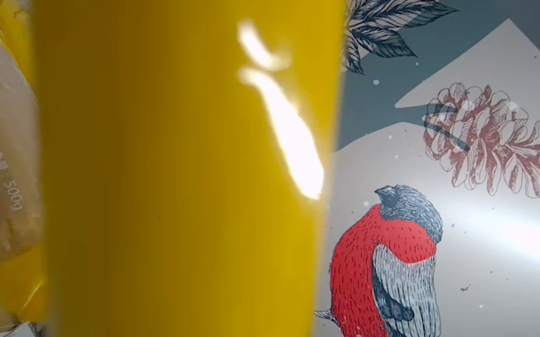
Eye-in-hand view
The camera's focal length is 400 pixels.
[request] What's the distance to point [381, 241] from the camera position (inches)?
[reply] 30.0 inches.
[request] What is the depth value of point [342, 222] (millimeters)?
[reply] 756 millimeters.
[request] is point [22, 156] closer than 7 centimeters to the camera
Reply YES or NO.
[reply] NO.
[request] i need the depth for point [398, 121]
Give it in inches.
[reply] 30.0 inches.
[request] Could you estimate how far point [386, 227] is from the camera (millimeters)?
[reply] 763 millimeters.
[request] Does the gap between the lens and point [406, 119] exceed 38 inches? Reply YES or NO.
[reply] NO.
